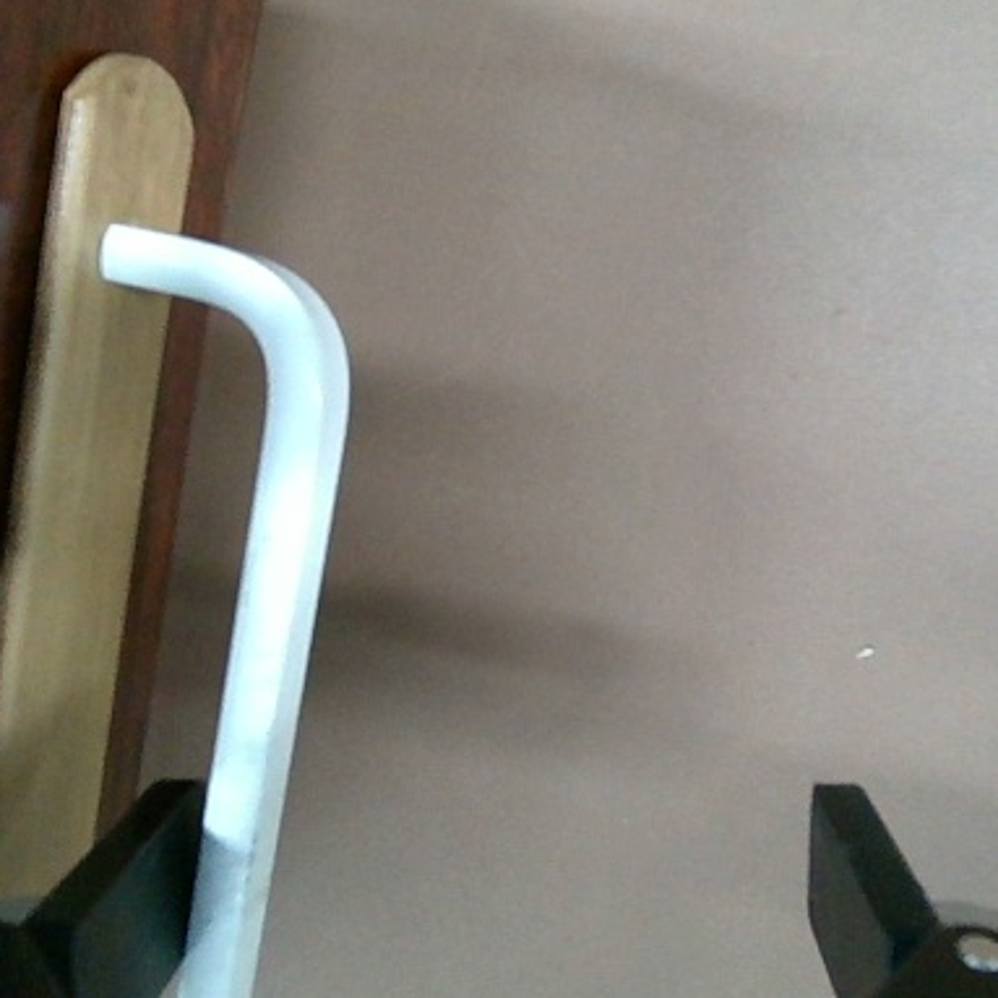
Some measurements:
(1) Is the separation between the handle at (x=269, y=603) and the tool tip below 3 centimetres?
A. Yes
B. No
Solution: B
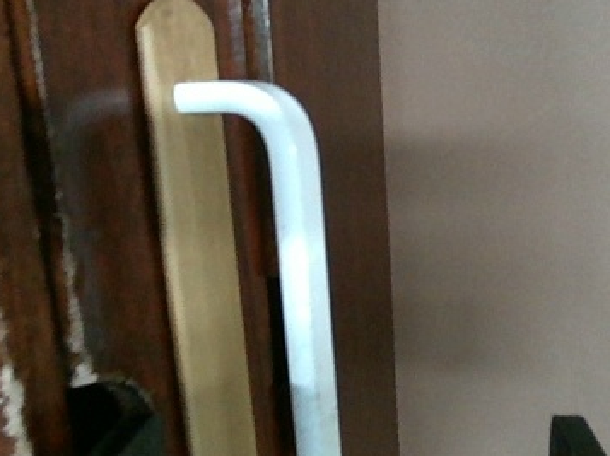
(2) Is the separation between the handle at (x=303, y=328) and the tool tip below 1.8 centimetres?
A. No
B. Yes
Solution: A
